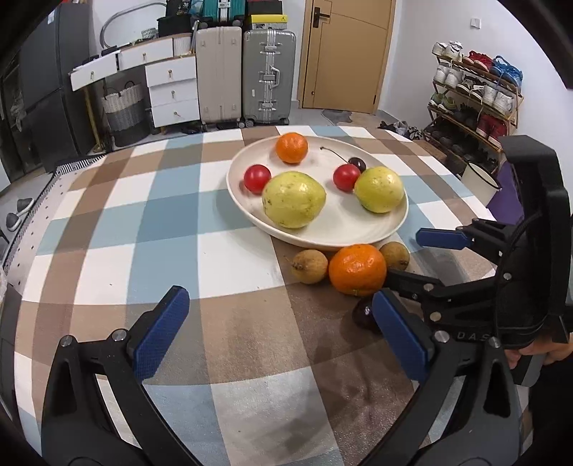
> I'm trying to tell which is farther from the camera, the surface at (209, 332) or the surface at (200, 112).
surface at (200, 112)
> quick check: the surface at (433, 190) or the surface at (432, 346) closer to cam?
surface at (432, 346)
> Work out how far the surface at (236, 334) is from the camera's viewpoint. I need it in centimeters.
13.4
